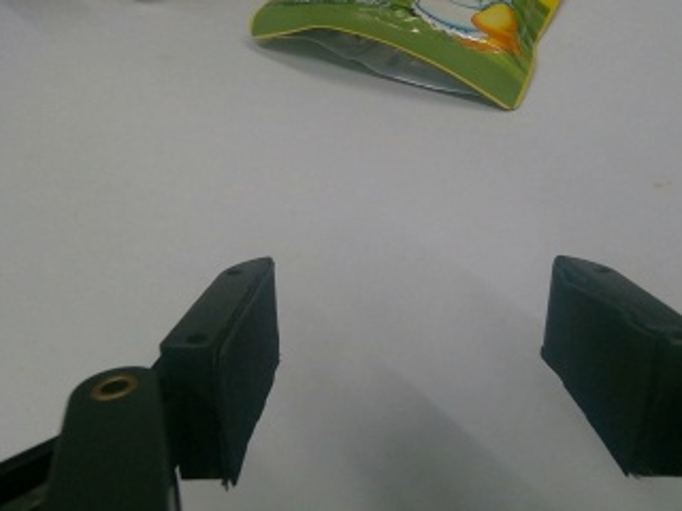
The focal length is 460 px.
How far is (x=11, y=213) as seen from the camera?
18.7 centimetres

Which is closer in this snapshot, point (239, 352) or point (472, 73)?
point (239, 352)

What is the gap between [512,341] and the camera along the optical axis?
14.2 cm

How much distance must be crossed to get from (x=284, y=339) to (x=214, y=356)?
0.262 ft

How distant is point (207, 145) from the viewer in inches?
8.09

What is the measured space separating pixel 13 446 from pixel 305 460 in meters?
0.08

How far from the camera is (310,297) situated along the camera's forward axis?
0.16 meters

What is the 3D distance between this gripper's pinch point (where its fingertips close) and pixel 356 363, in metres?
0.04

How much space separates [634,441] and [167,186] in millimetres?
178

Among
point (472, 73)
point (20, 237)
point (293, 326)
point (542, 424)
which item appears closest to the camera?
point (542, 424)

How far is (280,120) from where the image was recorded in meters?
0.21

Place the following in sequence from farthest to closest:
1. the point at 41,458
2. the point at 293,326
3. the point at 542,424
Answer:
the point at 293,326 > the point at 542,424 > the point at 41,458

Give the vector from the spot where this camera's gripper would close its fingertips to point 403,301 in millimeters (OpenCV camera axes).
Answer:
(5, 7, 41)

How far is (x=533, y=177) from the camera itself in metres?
0.18

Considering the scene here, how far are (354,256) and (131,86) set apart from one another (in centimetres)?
15.5

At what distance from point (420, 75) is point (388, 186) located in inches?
2.81

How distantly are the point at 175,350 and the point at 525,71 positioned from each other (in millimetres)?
215

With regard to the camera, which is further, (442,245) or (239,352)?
(442,245)

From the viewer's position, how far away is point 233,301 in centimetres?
8.2

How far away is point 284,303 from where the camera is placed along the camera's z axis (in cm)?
15.5

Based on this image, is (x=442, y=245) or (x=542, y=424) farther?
(x=442, y=245)

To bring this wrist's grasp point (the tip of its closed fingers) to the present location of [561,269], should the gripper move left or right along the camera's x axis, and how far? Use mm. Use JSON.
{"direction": "right", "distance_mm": 29}

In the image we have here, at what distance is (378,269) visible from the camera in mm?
161

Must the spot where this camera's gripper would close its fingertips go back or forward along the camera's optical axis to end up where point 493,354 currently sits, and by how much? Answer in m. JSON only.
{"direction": "forward", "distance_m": 0.028}

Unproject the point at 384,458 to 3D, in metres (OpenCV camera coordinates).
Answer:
(0.012, 0.055, 0.124)

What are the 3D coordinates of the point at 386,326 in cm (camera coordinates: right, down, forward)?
(1.5, 2.3, 14.8)

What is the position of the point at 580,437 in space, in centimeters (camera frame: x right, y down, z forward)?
(6.7, 5.1, 12.4)
